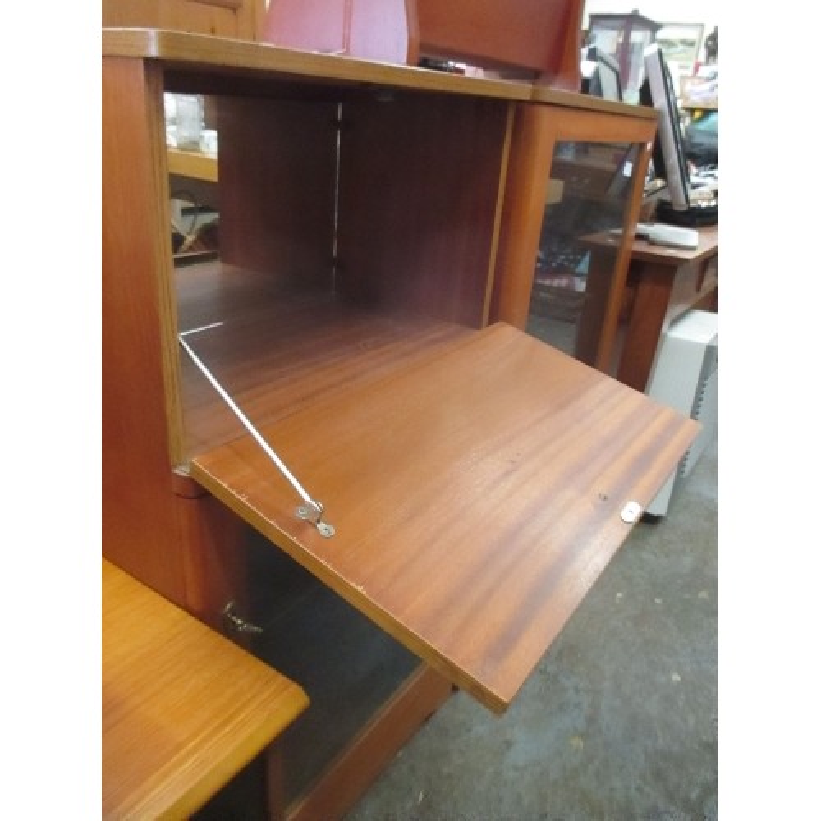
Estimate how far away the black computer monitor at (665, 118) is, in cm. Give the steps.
Opposite edges: (653, 44), (680, 210)
Physical size ≈ 35.5 cm
Size in the image = √((680 - 653)² + (210 - 44)²) = 168 px
Focal length ≈ 660 px
Depth = focal length · physical size / size in the image = 660 · 35.5 / 168 = 139.5 cm
